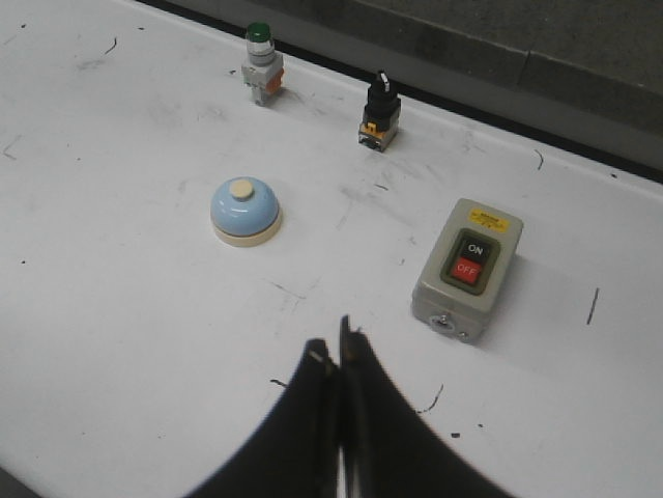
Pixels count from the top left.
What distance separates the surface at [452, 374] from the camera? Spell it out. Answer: three hundred eighty-two millimetres
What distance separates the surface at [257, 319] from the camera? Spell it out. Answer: four hundred six millimetres
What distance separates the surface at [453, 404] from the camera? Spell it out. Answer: three hundred sixty-nine millimetres
